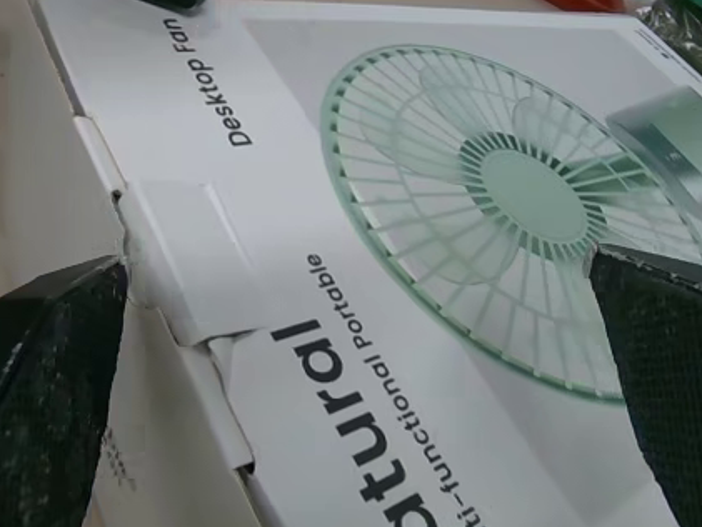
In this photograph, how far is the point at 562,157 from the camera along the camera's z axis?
179 mm

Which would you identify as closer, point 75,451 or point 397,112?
point 75,451

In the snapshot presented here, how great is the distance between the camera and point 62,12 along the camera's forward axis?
0.429 ft

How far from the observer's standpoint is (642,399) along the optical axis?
0.092 meters

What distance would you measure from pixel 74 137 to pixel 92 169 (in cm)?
1.1

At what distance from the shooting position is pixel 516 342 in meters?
0.129

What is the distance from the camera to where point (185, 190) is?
11.6 centimetres

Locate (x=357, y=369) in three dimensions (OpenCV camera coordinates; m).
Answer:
(0.001, 0.017, 0.110)

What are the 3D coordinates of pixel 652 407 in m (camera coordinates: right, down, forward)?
(0.039, 0.019, 0.090)

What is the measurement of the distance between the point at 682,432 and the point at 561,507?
3.5 cm

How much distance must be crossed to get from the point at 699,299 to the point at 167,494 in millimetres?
89

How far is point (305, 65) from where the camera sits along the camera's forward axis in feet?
0.510

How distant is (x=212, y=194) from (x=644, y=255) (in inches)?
2.81

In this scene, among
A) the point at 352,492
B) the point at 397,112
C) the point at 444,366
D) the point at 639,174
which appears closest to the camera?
the point at 352,492

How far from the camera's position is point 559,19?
0.796ft

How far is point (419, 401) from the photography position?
0.365 ft

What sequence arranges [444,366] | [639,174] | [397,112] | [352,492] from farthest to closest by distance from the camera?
[639,174] > [397,112] > [444,366] > [352,492]

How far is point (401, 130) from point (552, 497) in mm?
85

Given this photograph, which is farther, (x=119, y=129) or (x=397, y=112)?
(x=397, y=112)

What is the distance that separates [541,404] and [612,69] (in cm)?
15.7

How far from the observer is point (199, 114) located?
0.426 feet

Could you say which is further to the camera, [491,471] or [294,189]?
[294,189]

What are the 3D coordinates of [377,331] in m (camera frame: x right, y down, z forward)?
(0.004, 0.012, 0.116)
